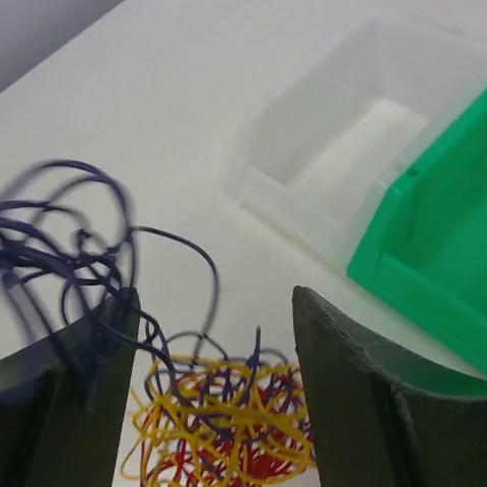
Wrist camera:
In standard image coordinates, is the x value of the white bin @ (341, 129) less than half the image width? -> no
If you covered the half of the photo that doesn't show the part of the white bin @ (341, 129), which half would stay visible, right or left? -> right
